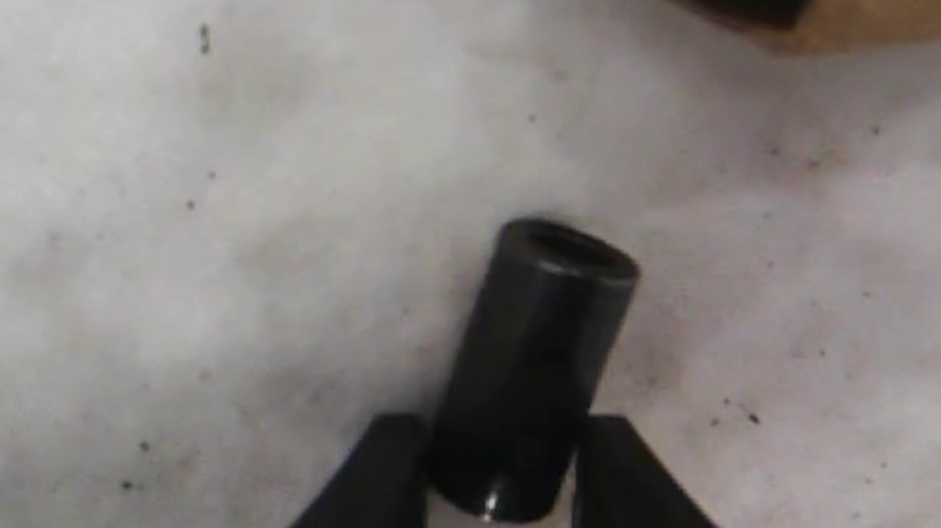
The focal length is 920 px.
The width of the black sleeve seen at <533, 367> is 1.7 centimeters.
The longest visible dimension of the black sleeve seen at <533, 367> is 3.7 centimeters.
